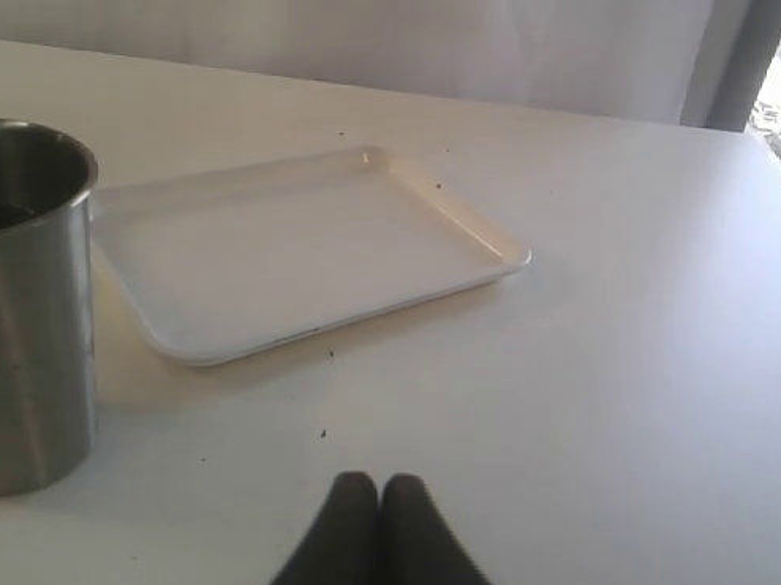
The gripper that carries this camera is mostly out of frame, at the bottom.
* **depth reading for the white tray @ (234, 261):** 46 centimeters.
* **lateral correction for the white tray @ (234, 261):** Left.
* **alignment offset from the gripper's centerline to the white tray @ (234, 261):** 8 centimeters to the left, 4 centimeters down.
